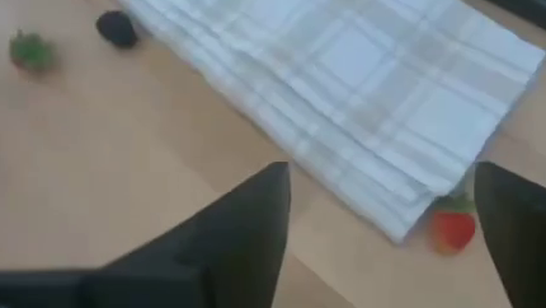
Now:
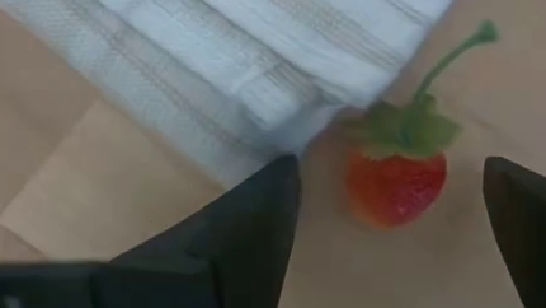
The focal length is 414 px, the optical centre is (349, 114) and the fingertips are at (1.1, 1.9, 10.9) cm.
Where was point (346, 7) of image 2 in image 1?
[435, 158]
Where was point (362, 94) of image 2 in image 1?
[444, 191]
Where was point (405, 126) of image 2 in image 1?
[458, 202]
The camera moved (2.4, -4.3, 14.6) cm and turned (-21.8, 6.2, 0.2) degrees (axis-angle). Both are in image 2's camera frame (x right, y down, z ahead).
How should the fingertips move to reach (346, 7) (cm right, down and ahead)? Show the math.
Match in image 1: (435, 158)
Lens distortion: small
With the camera's turn undone = (435, 158) rotated by (21.8, -6.2, -0.2) degrees = (391, -2)
Parallax in x = 391 - 346 = 45 px
Pixels from centre = 391 - 349 = 42 px
Depth = (focal length * move right - pixels from centre * move ahead) / parallax = (414 * 2.4 - 42 * 14.6) / 45 = (993.6 - 613.2) / 45 = 380.4 / 45 = 8.5 cm
Right of the camera = (x - centre x) * depth / focal length = (346 - 349) * 8.5 / 414 = -0.1 cm
Down from the camera = (y - centre y) * depth / focal length = (7 - 114) * 8.5 / 414 = -2.2 cm
Offset = (right, down, depth) - fingertips = (-0.1, -2.2, 8.5) - (1.1, 1.9, 10.9) = (-1.2, -4.1, -2.4) cm
If I closed now, would that point be between the fingertips? no
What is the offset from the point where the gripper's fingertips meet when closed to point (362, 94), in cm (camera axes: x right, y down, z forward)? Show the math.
Match in image 1: (444, 191)
Lens distortion: small
With the camera's turn undone = (444, 191) rotated by (21.8, -6.2, -0.2) degrees = (397, 31)
Parallax in y = 31 - 94 = -63 px
Pixels from centre = 31 - 114 = -83 px
Depth = (focal length * move down - pixels from centre * move ahead) / parallax = (414 * (-4.3) - (-83) * 14.6) / (-63) = (-1780.2 - (-1211.8)) / (-63) = -568.4 / (-63) = 9.0 cm
Right of the camera = (x - centre x) * depth / focal length = (362 - 349) * 9.0 / 414 = 0.3 cm
Down from the camera = (y - centre y) * depth / focal length = (94 - 114) * 9.0 / 414 = -0.4 cm
Offset = (right, down, depth) - fingertips = (0.3, -0.4, 9.0) - (1.1, 1.9, 10.9) = (-0.8, -2.3, -1.9) cm
If I closed now, would that point be between the fingertips? no
